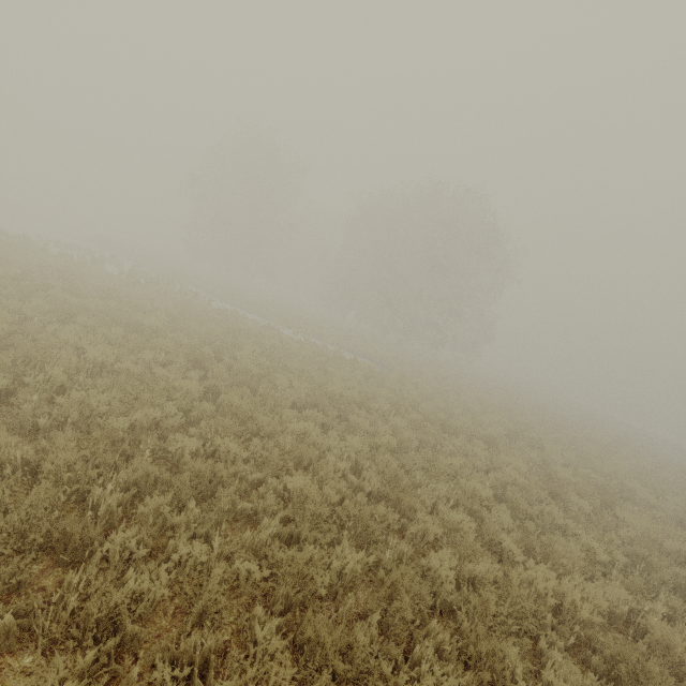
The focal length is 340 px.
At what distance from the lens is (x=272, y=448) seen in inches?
235

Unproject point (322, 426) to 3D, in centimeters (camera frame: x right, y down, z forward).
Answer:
(-55, 219, 902)

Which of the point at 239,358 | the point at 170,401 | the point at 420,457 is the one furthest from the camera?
the point at 239,358

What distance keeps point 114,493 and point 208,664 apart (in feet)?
6.87

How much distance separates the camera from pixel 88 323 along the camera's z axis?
944 cm

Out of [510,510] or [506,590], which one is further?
[510,510]

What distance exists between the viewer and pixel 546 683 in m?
3.77

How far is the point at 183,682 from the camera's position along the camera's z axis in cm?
271

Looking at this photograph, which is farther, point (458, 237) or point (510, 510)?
point (458, 237)

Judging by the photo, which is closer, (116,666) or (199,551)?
(116,666)

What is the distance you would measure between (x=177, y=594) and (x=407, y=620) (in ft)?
7.91

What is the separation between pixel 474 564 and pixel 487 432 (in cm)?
852

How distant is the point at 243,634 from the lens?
3.27 m

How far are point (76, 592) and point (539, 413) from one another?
25.3 metres

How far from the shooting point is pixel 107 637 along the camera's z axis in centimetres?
288

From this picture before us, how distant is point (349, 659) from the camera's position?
3.26 meters

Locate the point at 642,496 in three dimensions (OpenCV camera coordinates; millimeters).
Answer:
(10167, 5220, 11641)

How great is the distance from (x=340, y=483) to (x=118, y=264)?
23530 millimetres

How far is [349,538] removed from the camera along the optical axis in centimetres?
514

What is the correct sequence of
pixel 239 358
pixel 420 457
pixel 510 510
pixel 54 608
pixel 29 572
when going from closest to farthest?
pixel 54 608 → pixel 29 572 → pixel 510 510 → pixel 420 457 → pixel 239 358

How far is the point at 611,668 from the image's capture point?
13.9ft

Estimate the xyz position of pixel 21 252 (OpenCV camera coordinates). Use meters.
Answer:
(-14.61, -4.12, 15.61)
